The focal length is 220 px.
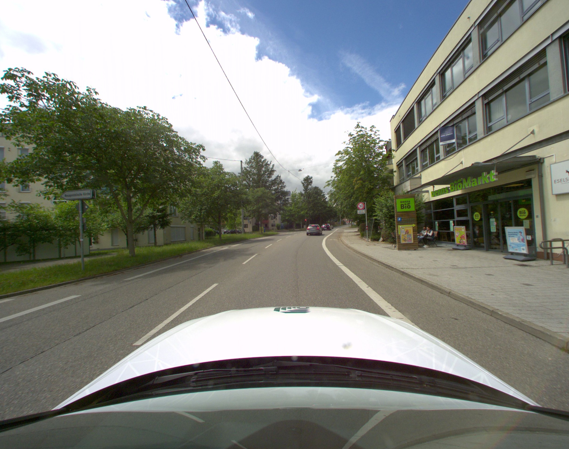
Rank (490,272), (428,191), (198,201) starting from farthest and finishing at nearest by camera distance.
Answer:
1. (198,201)
2. (428,191)
3. (490,272)

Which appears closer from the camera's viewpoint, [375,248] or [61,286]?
[61,286]

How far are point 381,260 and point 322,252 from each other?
390cm

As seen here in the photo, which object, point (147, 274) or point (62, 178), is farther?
point (62, 178)

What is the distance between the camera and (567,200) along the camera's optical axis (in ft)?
21.5

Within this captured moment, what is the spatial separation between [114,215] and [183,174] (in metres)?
9.34

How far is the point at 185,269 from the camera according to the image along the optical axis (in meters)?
8.28

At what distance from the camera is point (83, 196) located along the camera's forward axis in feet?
27.9

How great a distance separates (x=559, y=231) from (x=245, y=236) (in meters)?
25.2

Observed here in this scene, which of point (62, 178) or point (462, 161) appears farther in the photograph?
point (462, 161)

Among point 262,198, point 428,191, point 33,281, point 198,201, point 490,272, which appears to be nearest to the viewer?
point 490,272

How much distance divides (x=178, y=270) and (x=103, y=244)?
930 inches

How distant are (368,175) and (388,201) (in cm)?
556

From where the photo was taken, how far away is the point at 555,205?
687cm

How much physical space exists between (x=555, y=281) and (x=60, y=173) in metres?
18.2

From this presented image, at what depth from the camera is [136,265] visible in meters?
9.96

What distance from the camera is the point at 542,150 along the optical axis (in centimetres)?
720

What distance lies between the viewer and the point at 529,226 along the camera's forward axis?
311 inches

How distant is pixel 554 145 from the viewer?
6791 mm

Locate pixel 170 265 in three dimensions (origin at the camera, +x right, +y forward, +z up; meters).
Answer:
(-4.98, 9.62, -1.80)

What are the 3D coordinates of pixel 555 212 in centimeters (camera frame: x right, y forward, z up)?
(885, 689, 40)

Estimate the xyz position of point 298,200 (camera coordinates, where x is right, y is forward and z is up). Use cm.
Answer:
(394, 6020, 666)

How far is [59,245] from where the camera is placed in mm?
15946
